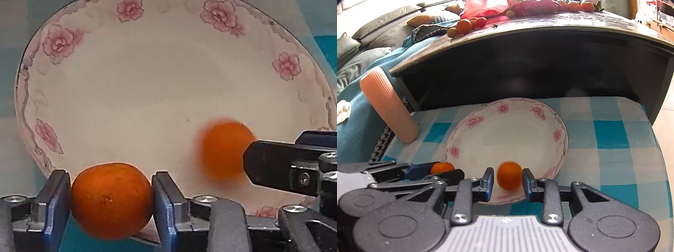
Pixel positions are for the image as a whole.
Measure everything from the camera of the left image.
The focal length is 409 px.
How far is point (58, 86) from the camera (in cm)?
23.0
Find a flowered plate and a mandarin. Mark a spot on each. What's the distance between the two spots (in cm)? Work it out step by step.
Flowered plate: at (170, 68), depth ~ 25.9 cm
Mandarin: at (112, 200), depth ~ 13.3 cm
Difference across the image ~ 6.2 cm
Depth difference = 25.9 - 13.3 = 12.6 cm
Straight-line distance = sqrt(difference across the image**2 + depth difference**2) = sqrt(6.2**2 + 12.6**2) = 14.0 cm
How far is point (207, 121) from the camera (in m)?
0.237
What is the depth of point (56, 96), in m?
0.226
